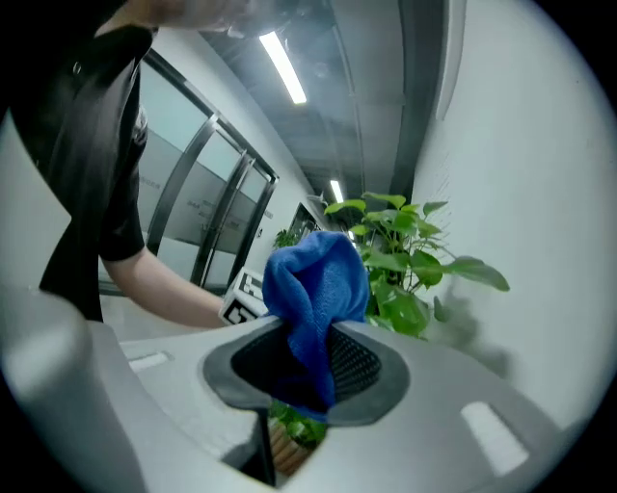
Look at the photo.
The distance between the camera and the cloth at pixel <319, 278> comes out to 100 mm.
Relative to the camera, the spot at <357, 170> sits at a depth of 2934 mm.
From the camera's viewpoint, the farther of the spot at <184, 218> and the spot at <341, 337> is the spot at <184, 218>.
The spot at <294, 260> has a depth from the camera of 97 mm.
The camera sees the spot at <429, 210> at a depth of 419 mm.
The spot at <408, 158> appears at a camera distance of 2006 mm.
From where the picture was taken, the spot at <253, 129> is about 2030 mm away.
